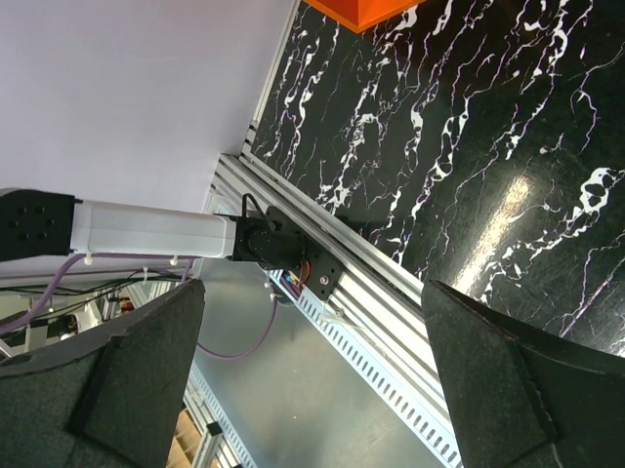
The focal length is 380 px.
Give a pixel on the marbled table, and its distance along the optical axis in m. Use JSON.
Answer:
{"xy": [469, 127], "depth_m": 0.443}

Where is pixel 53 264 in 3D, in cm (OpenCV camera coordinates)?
(-49.9, 5.0, 71.8)

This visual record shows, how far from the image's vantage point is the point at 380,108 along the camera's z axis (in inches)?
20.87

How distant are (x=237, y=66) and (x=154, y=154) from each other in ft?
0.76

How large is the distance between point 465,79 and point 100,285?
29.83 inches

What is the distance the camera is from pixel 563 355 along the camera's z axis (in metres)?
0.07

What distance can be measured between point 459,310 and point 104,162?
28.39 inches

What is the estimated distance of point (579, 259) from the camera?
1.202 feet

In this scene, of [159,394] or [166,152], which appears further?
[166,152]

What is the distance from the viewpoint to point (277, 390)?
0.68 metres

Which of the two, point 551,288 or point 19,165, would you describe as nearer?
point 551,288

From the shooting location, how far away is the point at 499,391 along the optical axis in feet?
0.29

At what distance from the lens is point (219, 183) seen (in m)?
0.82

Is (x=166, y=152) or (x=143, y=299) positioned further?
(x=143, y=299)

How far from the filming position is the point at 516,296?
40.7 cm

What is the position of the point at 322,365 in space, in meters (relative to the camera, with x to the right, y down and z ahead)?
(0.010, 0.202, 0.606)

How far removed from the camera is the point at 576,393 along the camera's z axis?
62mm

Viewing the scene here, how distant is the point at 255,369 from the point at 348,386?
23.2cm
